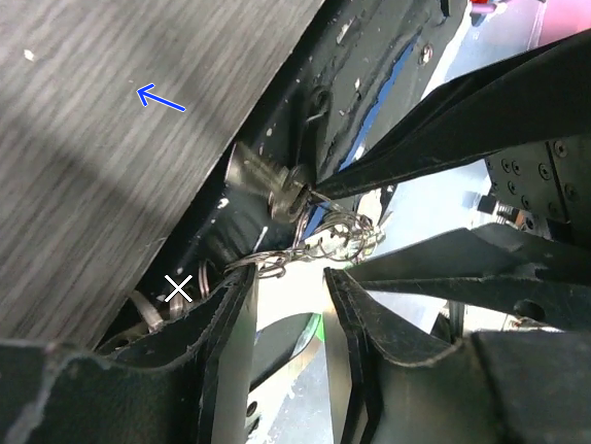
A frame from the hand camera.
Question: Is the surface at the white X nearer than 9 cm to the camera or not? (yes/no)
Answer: No.

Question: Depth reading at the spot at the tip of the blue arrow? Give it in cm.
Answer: 9.9

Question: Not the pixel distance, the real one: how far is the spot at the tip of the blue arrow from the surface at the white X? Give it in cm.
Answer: 6.3

